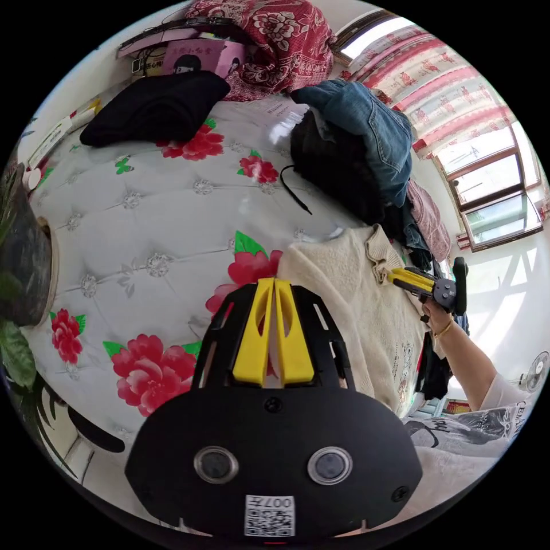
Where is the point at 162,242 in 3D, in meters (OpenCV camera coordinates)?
(-0.166, -0.054, 0.198)

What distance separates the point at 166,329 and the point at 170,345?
2.3 centimetres

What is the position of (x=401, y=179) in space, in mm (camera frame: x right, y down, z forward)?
(273, -219, 245)

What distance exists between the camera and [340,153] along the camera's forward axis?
27.2 centimetres

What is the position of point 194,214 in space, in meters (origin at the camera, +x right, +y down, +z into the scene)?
(-0.130, -0.103, 0.224)

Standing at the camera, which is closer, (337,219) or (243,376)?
(243,376)

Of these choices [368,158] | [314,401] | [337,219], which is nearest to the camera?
[314,401]

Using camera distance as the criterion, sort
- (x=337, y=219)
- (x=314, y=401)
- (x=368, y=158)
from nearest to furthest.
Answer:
(x=314, y=401)
(x=368, y=158)
(x=337, y=219)

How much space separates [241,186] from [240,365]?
11.75 inches

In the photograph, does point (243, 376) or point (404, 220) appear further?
point (404, 220)

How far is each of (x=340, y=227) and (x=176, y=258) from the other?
1.186ft

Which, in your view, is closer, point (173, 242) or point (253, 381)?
point (253, 381)

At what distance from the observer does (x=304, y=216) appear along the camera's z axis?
1.058 ft

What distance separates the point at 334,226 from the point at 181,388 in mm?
438

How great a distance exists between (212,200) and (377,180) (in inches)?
13.44

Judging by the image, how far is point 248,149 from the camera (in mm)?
290

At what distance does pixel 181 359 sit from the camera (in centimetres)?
18.6

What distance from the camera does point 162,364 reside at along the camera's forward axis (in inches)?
6.79

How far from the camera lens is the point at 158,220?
0.646ft

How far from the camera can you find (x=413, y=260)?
58.7 centimetres

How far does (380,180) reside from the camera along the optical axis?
0.865ft

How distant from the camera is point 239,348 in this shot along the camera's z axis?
0.233ft

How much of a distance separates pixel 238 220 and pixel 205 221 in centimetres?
5.5
